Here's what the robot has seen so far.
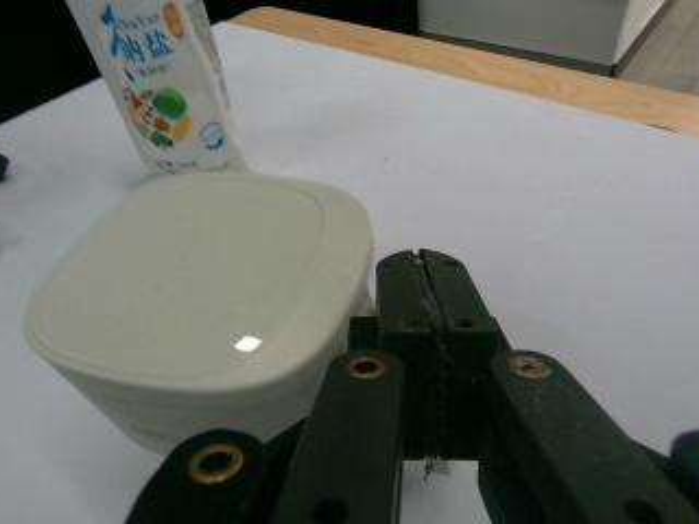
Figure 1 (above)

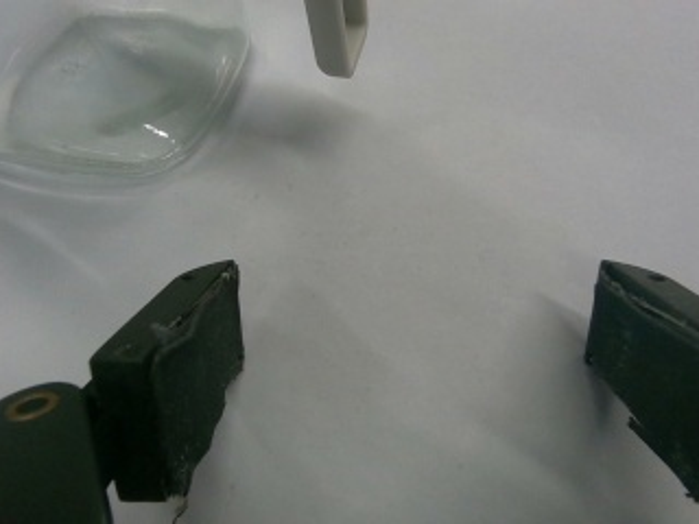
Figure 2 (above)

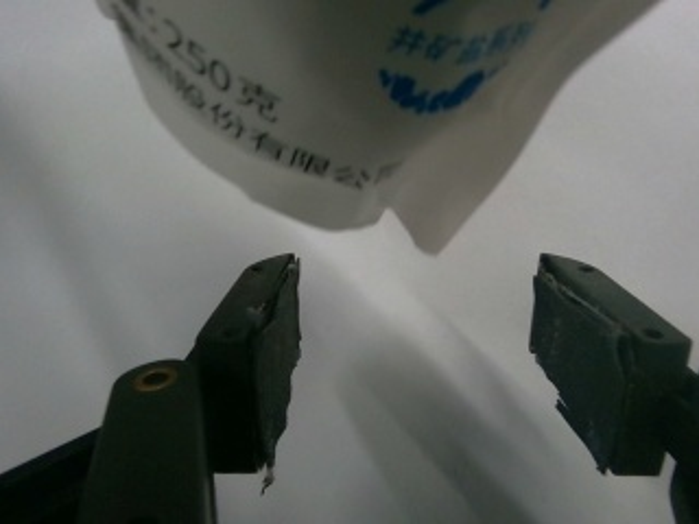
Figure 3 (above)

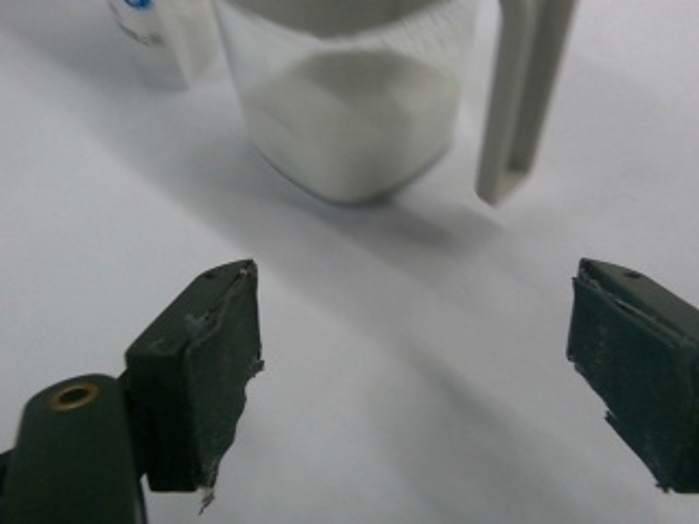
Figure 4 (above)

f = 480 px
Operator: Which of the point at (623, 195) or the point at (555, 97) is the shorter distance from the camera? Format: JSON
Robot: {"value": "point at (623, 195)"}
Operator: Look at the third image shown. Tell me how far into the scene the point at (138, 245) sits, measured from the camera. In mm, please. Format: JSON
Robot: {"value_mm": 156}
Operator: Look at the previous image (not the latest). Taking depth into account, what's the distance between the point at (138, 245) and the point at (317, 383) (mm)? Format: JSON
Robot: {"value_mm": 77}
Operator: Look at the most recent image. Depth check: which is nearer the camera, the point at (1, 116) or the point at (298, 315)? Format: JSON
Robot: {"value": "point at (298, 315)"}
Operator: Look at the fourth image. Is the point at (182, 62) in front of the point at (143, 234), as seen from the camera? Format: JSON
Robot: {"value": false}
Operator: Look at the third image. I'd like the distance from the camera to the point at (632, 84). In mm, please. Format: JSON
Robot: {"value_mm": 190}
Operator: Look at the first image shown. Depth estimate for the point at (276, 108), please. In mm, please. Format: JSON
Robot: {"value_mm": 416}
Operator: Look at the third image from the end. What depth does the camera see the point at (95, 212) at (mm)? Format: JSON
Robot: {"value_mm": 128}
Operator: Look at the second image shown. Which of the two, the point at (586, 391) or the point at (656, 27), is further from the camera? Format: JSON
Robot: {"value": "point at (656, 27)"}
